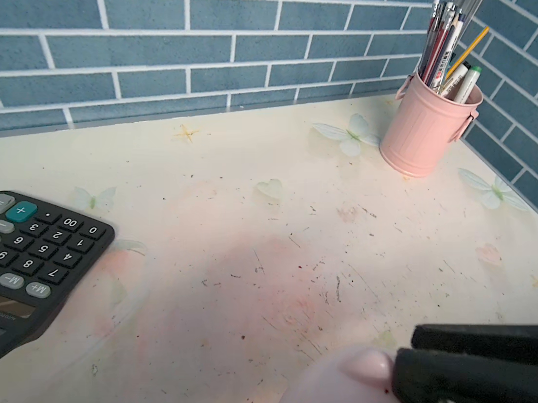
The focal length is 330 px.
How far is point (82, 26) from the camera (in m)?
0.356
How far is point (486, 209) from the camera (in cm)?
49.0
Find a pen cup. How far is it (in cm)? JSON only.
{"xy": [432, 122], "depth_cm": 42.4}
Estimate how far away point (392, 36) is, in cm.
57.5
